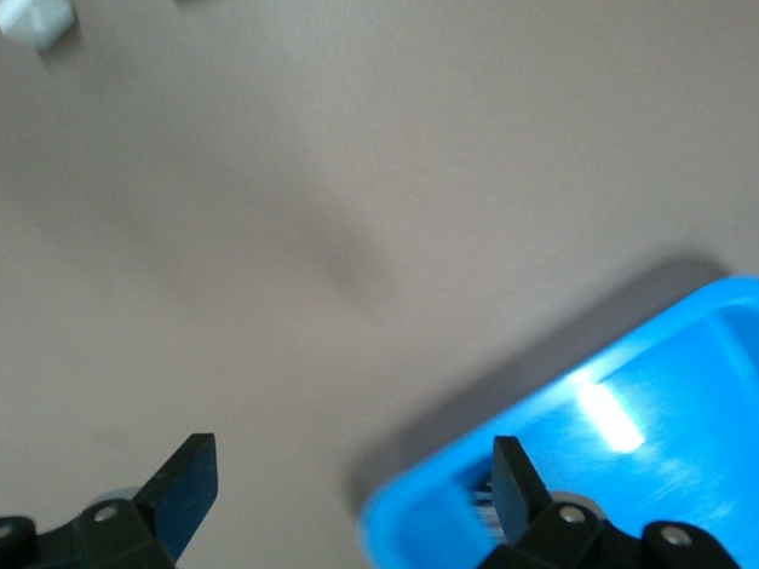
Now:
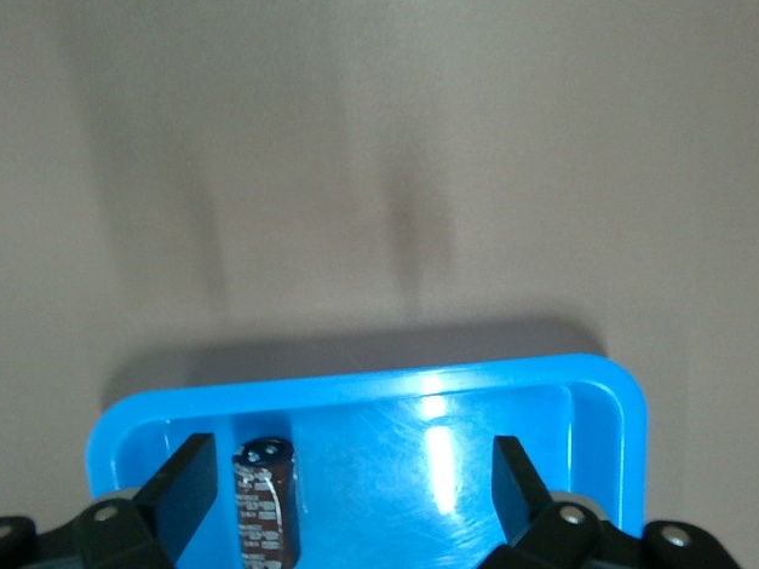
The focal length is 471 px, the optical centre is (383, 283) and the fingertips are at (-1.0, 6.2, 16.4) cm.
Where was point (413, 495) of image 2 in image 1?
[620, 462]
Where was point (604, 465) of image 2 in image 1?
out of view
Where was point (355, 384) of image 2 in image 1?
[531, 403]
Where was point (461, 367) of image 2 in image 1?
[606, 350]
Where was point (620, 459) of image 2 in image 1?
out of view
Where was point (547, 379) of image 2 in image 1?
[689, 321]
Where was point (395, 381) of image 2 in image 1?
[559, 388]
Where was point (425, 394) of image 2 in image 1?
[588, 388]
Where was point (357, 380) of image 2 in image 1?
[532, 399]
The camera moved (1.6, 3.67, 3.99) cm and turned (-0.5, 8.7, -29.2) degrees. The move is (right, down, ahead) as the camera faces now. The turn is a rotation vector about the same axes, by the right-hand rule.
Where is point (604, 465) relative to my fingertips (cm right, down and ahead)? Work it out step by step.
Match in image 1: out of view, so can't triangulate
Depth by eye ≈ 23.5 cm
Right of the camera = (x - centre x) × depth / focal length = (604 - 383) × 23.5 / 471 = 11.0 cm
Down from the camera = (y - centre y) × depth / focal length = (465 - 283) × 23.5 / 471 = 9.1 cm
Offset = (right, down, depth) - fingertips = (11.0, 9.1, 23.5) - (-1.0, 6.2, 16.4) = (12.0, 2.9, 7.1) cm
If I closed now, would that point be between the fingertips? no
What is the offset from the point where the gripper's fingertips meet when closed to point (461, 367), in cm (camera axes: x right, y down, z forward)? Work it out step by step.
Match in image 1: (606, 350)
Lens distortion: small
Corrected for the turn = (606, 350) rotated by (0.5, -8.7, 29.2) degrees = (471, 421)
Parallax in y = 421 - 367 = 54 px
Pixels from centre = 421 - 283 = 138 px
Depth = (focal length × move down - pixels from centre × move ahead) / parallax = (471 × 3.67 - 138 × 3.99) / 54 = (1728.57 - 550.62) / 54 = 1177.95 / 54 = 21.8 cm
Right of the camera = (x - centre x) × depth / focal length = (461 - 383) × 21.8 / 471 = 3.6 cm
Down from the camera = (y - centre y) × depth / focal length = (367 - 283) × 21.8 / 471 = 3.9 cm
Offset = (right, down, depth) - fingertips = (3.6, 3.9, 21.8) - (-1.0, 6.2, 16.4) = (4.6, -2.3, 5.4) cm
If I closed now, would that point be between the fingertips? no
